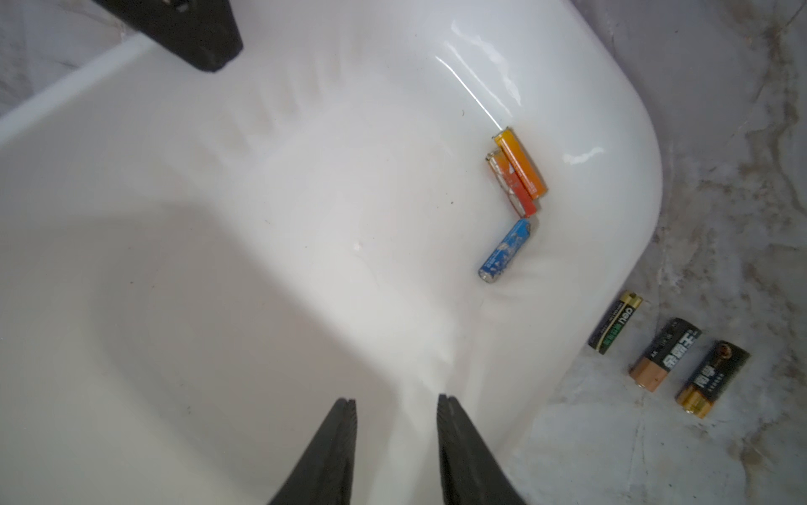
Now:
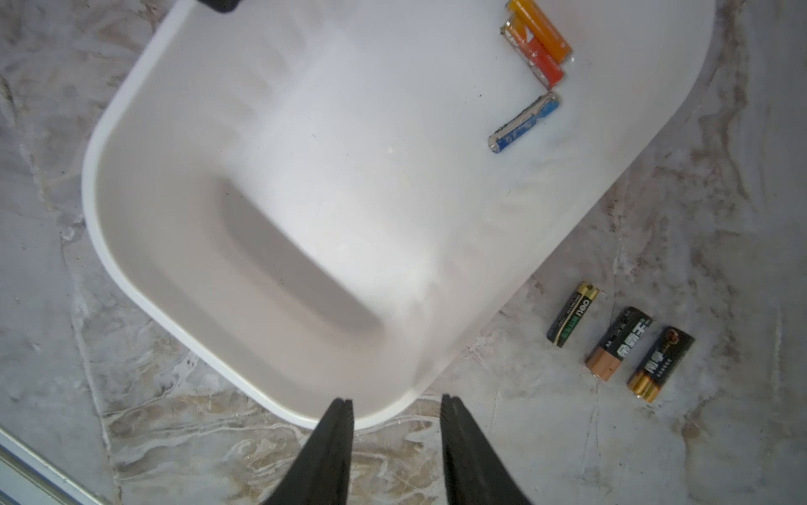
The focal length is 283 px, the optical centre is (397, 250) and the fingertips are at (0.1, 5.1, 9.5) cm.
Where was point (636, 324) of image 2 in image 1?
[683, 335]
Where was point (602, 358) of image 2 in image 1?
[648, 368]
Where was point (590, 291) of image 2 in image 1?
[633, 300]
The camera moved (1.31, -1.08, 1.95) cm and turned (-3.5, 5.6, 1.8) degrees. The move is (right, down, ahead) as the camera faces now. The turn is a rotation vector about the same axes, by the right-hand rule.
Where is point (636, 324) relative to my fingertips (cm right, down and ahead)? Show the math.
In image 1: (683, 335)
Lens distortion: small
Without the rotation = (683, 335) rotated by (3.5, -5.6, -1.8) degrees = (630, 302)
Disparity in y = 302 - 324 = -22 px
Pixels from centre = 302 - 250 = 52 px
Depth = (focal length · move down - pixels from centre · move ahead) / disparity = (283 · (-1.08) - 52 · 1.95) / (-22) = (-305.64 - 101.4) / (-22) = -407.04 / (-22) = 18.5 cm
Right of the camera ≈ 15.6 cm
Down from the camera ≈ 4.5 cm
Offset = (right, down, depth) - fingertips = (15.6, 4.5, 18.5) - (0.1, 5.1, 9.5) = (15.5, -0.6, 9.0) cm
Between the fingers? no
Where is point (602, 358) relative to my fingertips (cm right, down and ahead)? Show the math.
In image 1: (648, 368)
Lens distortion: small
Without the rotation = (648, 368) rotated by (3.5, -5.6, -1.8) degrees = (601, 334)
Disparity in y = 334 - 358 = -24 px
Pixels from centre = 334 - 250 = 84 px
Depth = (focal length · move down - pixels from centre · move ahead) / disparity = (283 · (-1.08) - 84 · 1.95) / (-24) = (-305.64 - 163.8) / (-24) = -469.44 / (-24) = 19.6 cm
Right of the camera ≈ 14.2 cm
Down from the camera ≈ 6.9 cm
Offset = (right, down, depth) - fingertips = (14.2, 6.9, 19.6) - (0.1, 5.1, 9.5) = (14.1, 1.8, 10.1) cm
Between the fingers? no
